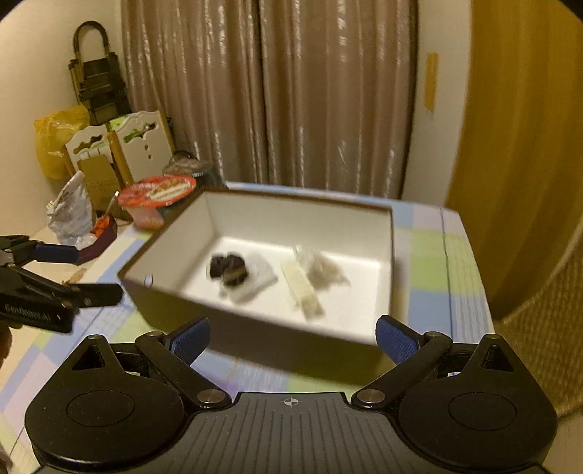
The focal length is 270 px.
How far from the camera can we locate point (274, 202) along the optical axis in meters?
0.46

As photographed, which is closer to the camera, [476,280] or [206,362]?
[206,362]

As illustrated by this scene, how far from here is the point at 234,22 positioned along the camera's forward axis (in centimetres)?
106.0

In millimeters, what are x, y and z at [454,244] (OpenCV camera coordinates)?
(343, -16, 499)

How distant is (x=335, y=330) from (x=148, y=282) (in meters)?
0.29

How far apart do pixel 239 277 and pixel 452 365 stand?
13.86 inches

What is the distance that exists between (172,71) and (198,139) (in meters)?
0.51

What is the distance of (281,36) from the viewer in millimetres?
1111

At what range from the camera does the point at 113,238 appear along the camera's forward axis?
1.02 meters

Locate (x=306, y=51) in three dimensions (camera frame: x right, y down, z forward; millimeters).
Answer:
(79, -1039, 1126)

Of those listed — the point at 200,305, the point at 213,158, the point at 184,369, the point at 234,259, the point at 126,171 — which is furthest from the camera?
the point at 213,158

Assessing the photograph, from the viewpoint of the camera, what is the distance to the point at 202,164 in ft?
2.08

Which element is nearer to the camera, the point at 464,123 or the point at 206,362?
the point at 206,362

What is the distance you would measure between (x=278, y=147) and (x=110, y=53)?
151.1 centimetres

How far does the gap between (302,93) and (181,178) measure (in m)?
1.03

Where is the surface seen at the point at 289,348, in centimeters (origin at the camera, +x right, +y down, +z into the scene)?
(-0.2, 10.1, 27.6)

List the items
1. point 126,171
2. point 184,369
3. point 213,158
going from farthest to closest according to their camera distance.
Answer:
1. point 213,158
2. point 126,171
3. point 184,369

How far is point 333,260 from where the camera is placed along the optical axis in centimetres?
48.2

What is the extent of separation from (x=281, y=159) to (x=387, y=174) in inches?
24.85

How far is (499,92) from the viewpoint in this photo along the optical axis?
397mm

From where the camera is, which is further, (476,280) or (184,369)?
(476,280)

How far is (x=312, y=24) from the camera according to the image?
1.02 metres

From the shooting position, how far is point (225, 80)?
1304 millimetres
